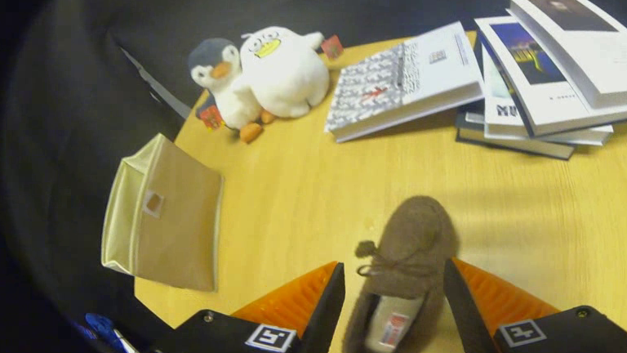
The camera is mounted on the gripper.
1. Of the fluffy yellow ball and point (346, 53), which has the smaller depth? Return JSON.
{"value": null}
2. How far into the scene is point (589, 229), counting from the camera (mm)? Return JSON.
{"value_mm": 174}
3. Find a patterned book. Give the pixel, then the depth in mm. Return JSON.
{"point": [401, 84], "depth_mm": 340}
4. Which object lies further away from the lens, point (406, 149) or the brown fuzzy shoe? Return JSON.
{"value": "point (406, 149)"}
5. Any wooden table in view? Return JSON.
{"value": true}
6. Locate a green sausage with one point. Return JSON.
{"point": null}
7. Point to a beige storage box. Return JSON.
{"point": [166, 223]}
